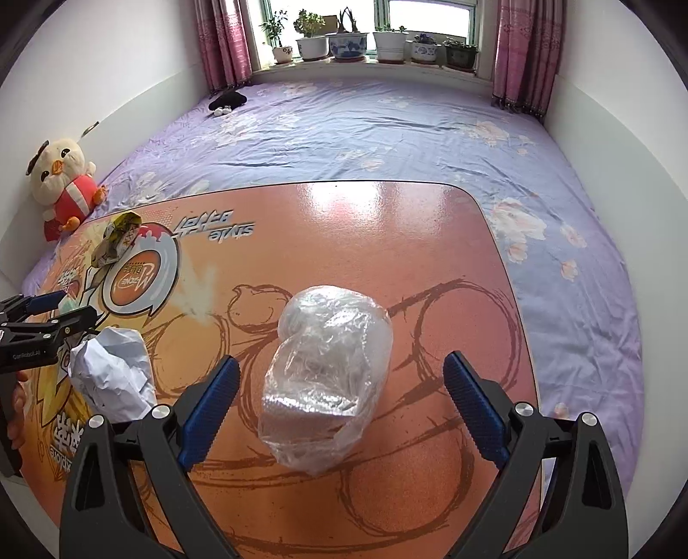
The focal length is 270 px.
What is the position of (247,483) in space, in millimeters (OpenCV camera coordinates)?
(-45, 92, 90)

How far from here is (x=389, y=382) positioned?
0.12 metres

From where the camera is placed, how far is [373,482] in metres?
0.09

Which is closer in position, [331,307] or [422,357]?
[331,307]

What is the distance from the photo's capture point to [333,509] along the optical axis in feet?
0.27

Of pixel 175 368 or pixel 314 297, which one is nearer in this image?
pixel 314 297

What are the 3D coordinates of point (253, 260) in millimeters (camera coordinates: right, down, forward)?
(-62, -16, 171)

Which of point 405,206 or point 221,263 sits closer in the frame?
point 221,263

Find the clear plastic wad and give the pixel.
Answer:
[327,379]

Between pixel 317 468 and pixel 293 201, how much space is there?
190mm

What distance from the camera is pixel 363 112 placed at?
0.94 m

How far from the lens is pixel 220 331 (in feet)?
0.46

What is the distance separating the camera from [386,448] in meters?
0.10

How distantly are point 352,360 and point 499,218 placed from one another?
608 mm

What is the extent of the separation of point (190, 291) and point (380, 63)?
1.57 meters

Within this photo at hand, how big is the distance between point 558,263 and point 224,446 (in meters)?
0.63

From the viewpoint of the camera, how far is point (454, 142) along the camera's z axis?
770mm

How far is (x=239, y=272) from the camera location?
16.6cm
